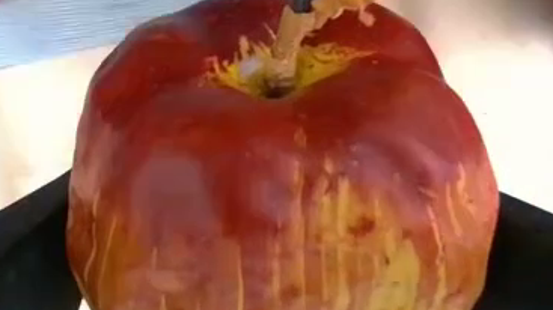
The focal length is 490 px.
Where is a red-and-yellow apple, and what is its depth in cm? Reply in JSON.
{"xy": [284, 170], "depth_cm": 6.3}
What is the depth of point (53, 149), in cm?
16.1
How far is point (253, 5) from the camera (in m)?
0.09
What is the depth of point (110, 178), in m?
0.07
